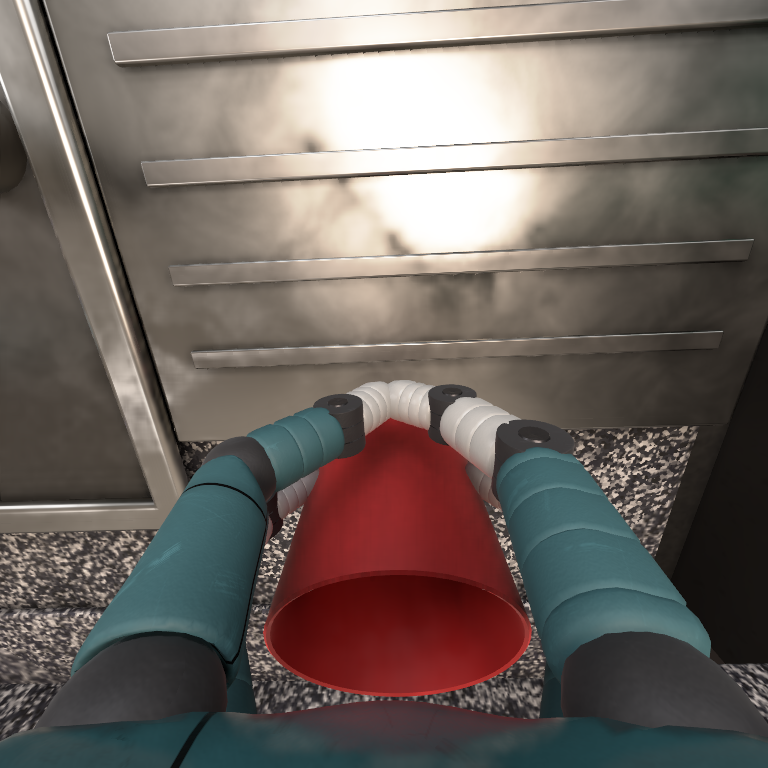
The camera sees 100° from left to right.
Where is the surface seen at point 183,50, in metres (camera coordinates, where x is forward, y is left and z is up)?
(0.200, 0.126, 0.209)

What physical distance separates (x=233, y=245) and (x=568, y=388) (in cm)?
30.2

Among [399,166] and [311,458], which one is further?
[399,166]

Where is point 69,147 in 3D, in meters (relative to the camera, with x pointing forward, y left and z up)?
(0.217, 0.213, 0.160)

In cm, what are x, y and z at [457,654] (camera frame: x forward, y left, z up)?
(12.8, -3.0, -10.9)

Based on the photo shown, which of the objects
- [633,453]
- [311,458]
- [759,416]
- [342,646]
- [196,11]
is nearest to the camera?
[311,458]

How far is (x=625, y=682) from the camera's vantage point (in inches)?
1.31

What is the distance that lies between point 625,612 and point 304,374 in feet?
0.87

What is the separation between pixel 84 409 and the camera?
0.30 m

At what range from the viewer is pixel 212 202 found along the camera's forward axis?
0.23 m

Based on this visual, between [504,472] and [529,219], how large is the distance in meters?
0.23

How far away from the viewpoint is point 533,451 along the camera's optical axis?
0.07 metres

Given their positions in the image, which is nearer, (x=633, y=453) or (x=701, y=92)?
(x=701, y=92)

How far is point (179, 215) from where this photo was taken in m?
0.24

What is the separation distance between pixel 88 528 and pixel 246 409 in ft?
0.74

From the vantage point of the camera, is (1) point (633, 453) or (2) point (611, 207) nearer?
(2) point (611, 207)

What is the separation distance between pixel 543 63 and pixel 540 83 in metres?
0.01

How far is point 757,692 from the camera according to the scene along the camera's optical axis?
1.343 feet

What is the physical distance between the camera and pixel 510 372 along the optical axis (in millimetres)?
278

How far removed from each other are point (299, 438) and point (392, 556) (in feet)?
0.13

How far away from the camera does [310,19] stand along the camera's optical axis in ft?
0.64

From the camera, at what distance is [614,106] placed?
21.2 centimetres

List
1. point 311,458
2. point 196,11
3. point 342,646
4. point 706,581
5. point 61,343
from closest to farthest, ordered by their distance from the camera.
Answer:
point 311,458 < point 342,646 < point 196,11 < point 61,343 < point 706,581
